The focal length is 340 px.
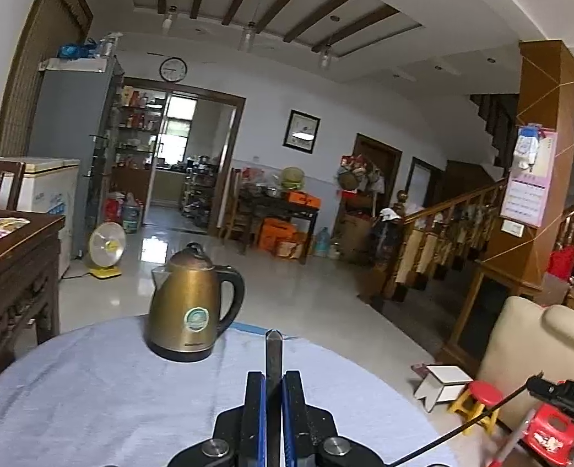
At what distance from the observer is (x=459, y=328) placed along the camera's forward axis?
2.286m

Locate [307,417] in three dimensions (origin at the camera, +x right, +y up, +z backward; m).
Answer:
(0.007, -0.054, -0.089)

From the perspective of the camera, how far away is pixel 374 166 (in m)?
5.614

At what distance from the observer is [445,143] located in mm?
5872

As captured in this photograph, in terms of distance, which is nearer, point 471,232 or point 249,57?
point 471,232

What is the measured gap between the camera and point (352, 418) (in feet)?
1.923

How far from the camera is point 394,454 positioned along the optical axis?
500 millimetres

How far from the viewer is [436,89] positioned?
14.802 feet

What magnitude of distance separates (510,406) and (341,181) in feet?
14.290

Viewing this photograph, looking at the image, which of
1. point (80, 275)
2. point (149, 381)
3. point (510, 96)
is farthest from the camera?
point (510, 96)

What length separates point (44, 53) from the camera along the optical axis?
2.078 metres

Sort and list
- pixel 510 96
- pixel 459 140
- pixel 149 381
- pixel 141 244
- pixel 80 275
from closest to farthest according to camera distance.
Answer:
1. pixel 149 381
2. pixel 80 275
3. pixel 141 244
4. pixel 510 96
5. pixel 459 140

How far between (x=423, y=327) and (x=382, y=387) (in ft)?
7.623

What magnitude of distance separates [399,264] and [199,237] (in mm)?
2578

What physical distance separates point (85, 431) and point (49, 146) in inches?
110.35

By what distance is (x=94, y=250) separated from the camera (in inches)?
91.39

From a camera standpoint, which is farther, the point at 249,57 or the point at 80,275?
the point at 249,57

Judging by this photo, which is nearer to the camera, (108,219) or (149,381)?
(149,381)

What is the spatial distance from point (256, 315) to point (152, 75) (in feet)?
12.060

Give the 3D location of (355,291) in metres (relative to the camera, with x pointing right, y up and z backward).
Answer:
(0.796, -0.658, -3.837)

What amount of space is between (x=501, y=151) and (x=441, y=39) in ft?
10.054

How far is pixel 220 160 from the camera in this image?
15.948 ft

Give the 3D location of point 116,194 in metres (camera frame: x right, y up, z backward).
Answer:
(-2.145, 0.563, -3.910)
